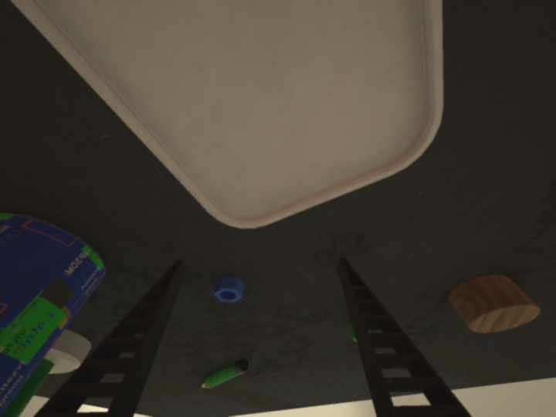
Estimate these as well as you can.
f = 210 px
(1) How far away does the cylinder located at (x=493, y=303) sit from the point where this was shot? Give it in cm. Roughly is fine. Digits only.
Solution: 15
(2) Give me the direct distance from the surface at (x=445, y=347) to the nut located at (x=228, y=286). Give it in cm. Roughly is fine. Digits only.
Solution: 30
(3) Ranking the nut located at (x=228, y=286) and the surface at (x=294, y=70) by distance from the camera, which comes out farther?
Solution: nut located at (x=228, y=286)
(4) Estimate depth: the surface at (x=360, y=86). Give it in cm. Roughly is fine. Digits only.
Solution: 8
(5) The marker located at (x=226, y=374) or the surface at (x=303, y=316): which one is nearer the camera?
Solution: surface at (x=303, y=316)
